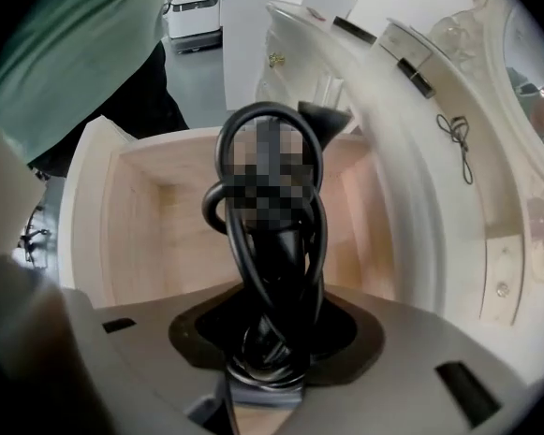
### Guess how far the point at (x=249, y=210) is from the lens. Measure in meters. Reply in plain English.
The distance between the lens and the point at (x=249, y=210) is 0.073 m.

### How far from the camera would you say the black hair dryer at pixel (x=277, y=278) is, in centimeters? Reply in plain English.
Seen from the camera, the black hair dryer at pixel (x=277, y=278) lies at a depth of 8.4 cm.

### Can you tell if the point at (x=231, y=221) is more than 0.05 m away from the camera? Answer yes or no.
Yes.

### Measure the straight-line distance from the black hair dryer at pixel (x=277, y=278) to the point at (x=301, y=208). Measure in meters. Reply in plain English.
Between the black hair dryer at pixel (x=277, y=278) and the point at (x=301, y=208), the distance is 0.045 m.

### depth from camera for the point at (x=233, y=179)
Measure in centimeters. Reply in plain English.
Measured from the camera, the point at (x=233, y=179) is 6.8 cm away.

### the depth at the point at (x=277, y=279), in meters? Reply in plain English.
The camera is separated from the point at (x=277, y=279) by 0.084 m.

